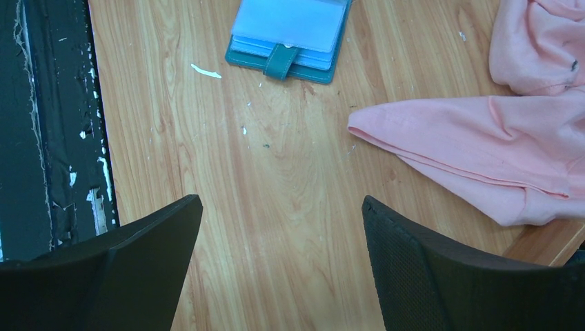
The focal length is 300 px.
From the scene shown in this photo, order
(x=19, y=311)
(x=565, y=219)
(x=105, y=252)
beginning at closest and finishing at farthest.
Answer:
(x=19, y=311) → (x=105, y=252) → (x=565, y=219)

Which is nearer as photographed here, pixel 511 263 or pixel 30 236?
pixel 511 263

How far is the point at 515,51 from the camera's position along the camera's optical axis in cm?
23.8

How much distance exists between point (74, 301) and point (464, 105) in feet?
0.92

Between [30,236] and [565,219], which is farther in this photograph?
[30,236]

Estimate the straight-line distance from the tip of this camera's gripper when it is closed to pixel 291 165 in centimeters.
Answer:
12.6

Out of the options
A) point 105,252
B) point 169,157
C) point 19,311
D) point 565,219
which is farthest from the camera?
point 169,157

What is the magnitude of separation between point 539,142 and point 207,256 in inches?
11.57

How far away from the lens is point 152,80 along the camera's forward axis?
293 millimetres

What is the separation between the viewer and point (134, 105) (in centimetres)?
29.3

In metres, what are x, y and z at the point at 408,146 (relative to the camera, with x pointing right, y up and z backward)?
(0.103, 0.015, -0.256)

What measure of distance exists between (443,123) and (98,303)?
26.4 cm

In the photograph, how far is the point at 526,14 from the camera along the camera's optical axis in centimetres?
24.5

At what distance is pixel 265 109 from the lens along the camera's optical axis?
0.28 meters

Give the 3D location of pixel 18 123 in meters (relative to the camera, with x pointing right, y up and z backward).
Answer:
(-0.274, 0.041, -0.298)

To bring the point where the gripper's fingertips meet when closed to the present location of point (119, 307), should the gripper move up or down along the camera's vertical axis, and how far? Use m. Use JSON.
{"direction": "down", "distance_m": 0.020}

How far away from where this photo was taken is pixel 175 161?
0.931 ft

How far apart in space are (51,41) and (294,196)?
300mm

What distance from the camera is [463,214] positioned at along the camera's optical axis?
0.841 feet

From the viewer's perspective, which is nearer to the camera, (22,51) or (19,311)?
(19,311)

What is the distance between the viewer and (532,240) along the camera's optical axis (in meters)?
0.23

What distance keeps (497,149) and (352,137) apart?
12.2cm

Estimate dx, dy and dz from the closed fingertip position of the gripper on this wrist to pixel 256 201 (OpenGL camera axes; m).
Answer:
(-0.025, -0.015, -0.125)

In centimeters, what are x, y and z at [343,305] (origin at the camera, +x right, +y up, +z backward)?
(4.8, -12.4, -25.9)

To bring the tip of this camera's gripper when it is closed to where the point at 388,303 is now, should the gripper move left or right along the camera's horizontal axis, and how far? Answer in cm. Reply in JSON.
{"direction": "right", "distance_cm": 4.2}

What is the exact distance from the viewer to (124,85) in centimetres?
29.5
